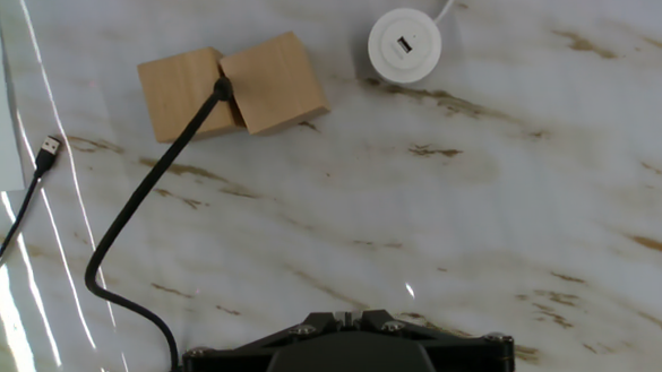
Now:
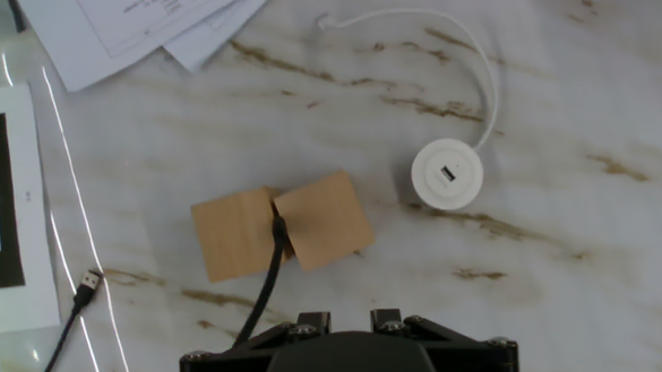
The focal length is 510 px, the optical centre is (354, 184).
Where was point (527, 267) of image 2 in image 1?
[484, 145]
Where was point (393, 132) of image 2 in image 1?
[352, 3]
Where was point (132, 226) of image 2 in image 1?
[90, 94]
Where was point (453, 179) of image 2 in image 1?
[409, 50]
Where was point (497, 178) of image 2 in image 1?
[458, 53]
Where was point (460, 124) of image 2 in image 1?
out of view
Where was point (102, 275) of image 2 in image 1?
[63, 140]
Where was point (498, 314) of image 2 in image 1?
[451, 192]
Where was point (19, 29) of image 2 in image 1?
out of view
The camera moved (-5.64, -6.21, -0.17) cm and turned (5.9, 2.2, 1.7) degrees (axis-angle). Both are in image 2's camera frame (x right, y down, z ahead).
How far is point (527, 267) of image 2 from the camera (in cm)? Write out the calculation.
In image 1: (484, 145)
Lens distortion: small
Without the rotation = (484, 145) rotated by (-5.9, -2.2, -1.7) degrees = (463, 194)
Disparity in y = 194 - 267 = -73 px
Pixels from centre = 194 - 184 = 10 px
Depth = (focal length * move down - pixels from centre * move ahead) / disparity = (510 * (-6.21) - 10 * (-0.17)) / (-73) = (-3167.1 - (-1.7)) / (-73) = -3165.4 / (-73) = 43.4 cm
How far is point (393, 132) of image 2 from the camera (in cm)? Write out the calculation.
In image 1: (352, 3)
Lens distortion: small
Without the rotation = (352, 3) rotated by (-5.9, -2.2, -1.7) degrees = (328, 61)
Disparity in y = 61 - 132 = -71 px
Pixels from centre = 61 - 184 = -123 px
Depth = (focal length * move down - pixels from centre * move ahead) / disparity = (510 * (-6.21) - (-123) * (-0.17)) / (-71) = (-3167.1 - 20.91) / (-71) = -3188.01 / (-71) = 44.9 cm
